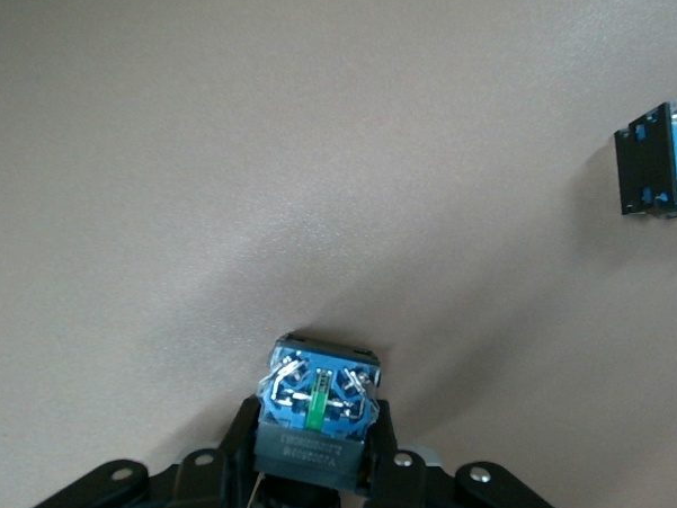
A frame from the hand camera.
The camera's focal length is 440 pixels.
The range from the camera to pixel (159, 306) is 15.9 cm.
Pixel (243, 372) lies at roughly 15.8 cm from the camera.
In this image, the depth of the blue-bodied button at pixel (315, 394) is roughly 13.1 cm.
